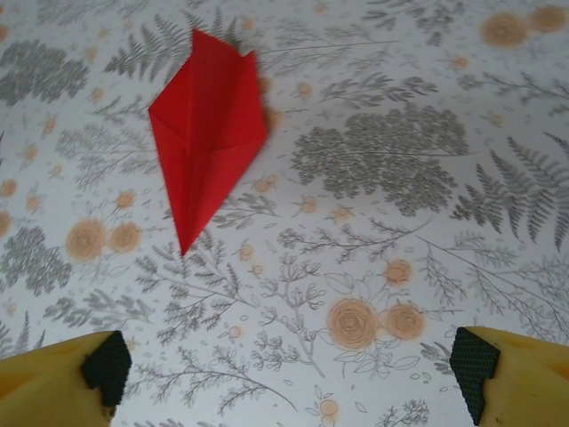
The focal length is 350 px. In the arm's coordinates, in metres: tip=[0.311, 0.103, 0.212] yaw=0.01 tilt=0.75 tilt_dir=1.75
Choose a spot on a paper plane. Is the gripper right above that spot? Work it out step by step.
Paper plane: at (206, 116)
Where the gripper would land: (328, 329)
Gap right in the image ~ -0.097 m
Gap up in the image ~ 0.184 m
Image right, in the arm's axes = (cos(yaw), sin(yaw)) = (cos(0.01), sin(0.01)) = (1.000, 0.010)
Image up, in the arm's axes = (-sin(yaw), cos(yaw)) = (-0.010, 1.000)
Move = gap right * image right + gap up * image up = -0.097 * (1.000, 0.010) + 0.184 * (-0.010, 1.000) = (-0.099, 0.183) m
Target = tip + move = (0.311, 0.103) + (-0.099, 0.183) = (0.212, 0.286) m
Distance to move = sqrt((-0.099)**2 + 0.183**2) = 0.208 m
Lined up (within 0.02 m)? 0.208 >= 0.02, so no
